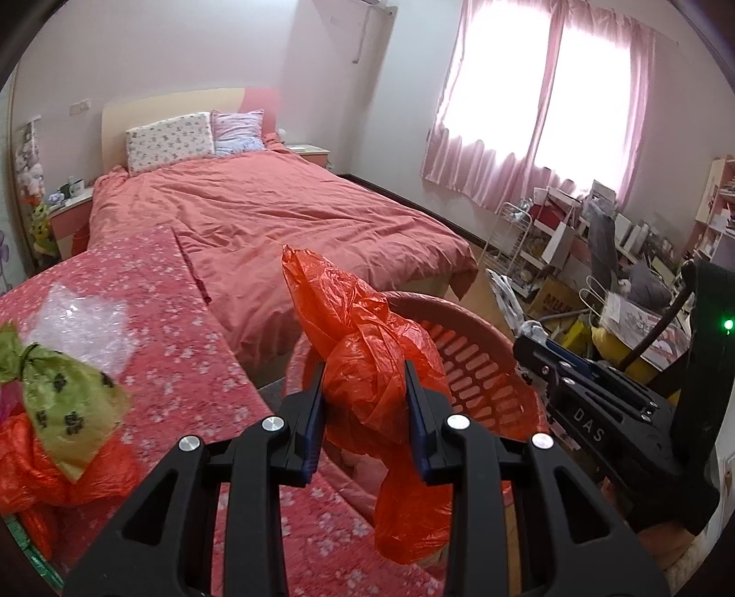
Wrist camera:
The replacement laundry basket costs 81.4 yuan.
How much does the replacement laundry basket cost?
The replacement laundry basket costs 81.4 yuan.
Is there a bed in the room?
Yes, there is a bed.
If I'm looking through this camera, how far away is the point at (361,117)?
I'd say 2.67 m.
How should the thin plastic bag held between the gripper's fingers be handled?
Grip it gently and keep it away from sharp edges so the thin plastic doesn't tear.
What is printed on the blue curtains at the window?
The curtains are pink, not blue.
distance camera the point at (278,281)
The camera is 0.68 m from the point at (278,281).
